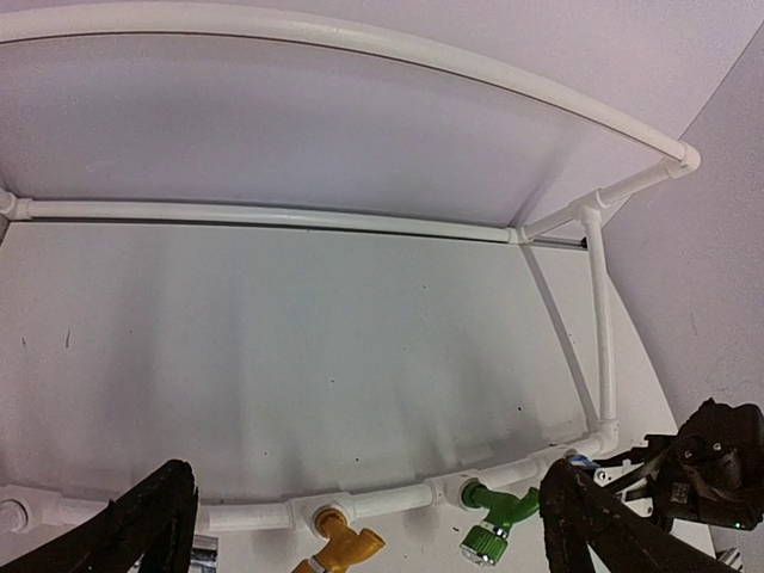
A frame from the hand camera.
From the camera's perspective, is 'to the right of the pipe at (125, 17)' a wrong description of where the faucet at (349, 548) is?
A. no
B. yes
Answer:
A.
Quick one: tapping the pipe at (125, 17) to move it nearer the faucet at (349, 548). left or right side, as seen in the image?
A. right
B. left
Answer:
B.
